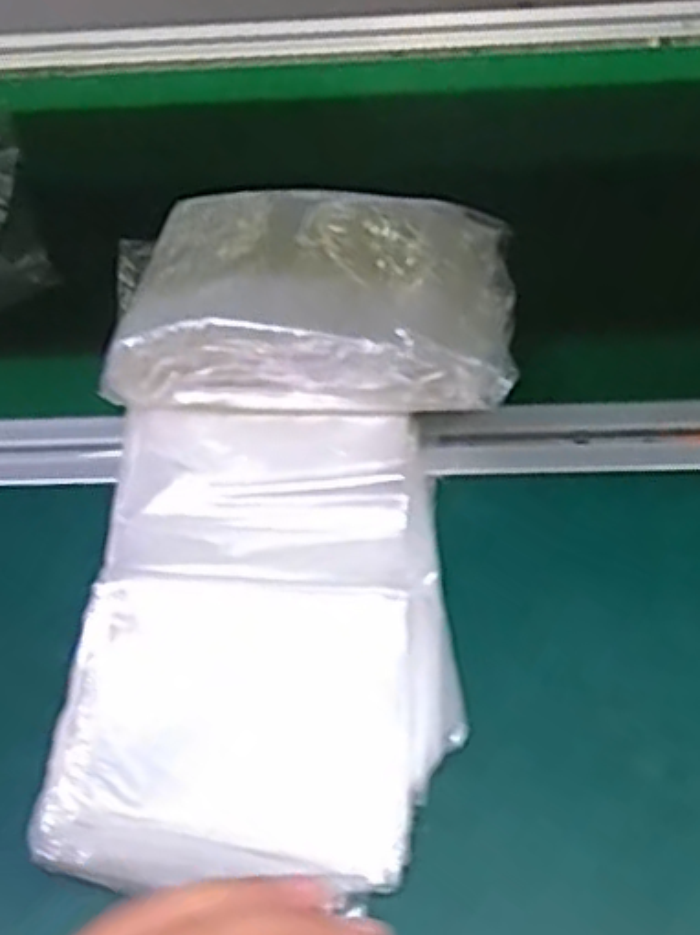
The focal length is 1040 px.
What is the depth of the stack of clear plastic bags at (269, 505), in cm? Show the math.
Opposite edges: (341, 192), (229, 879)
True size ≈ 28.6 cm
Size in the image = √((341 - 229)² + (879 - 192)²) = 696 px
Depth = focal length · true size / size in the image = 1040 · 28.6 / 696 = 42.7 cm
